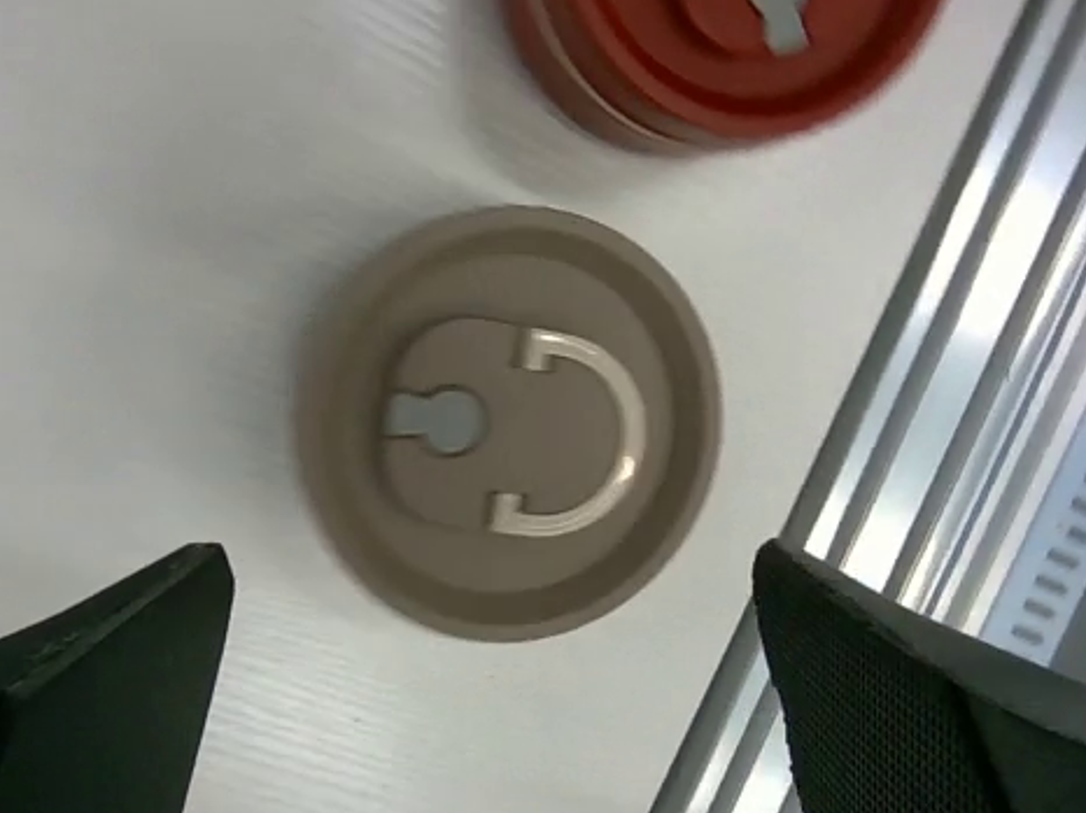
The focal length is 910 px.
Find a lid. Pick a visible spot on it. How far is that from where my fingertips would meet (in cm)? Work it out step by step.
Where the fingertips would meet: at (484, 566), depth ≈ 14.9 cm
Lid: at (509, 413), depth ≈ 23.6 cm
Ahead = object depth − fingertip depth = 23.6 − 14.9 = 8.7 cm
Right of the fingertips ≈ 0.7 cm
Down from the fingertips ≈ -2.8 cm
Distance = √(ahead² + right² + down²) = √(8.7² + 0.7² + (-2.8)²) = 9.2 cm
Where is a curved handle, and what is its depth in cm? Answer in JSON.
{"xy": [541, 343], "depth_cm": 23.6}
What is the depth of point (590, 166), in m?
0.292
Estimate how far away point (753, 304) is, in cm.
31.4
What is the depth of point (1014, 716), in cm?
7.8
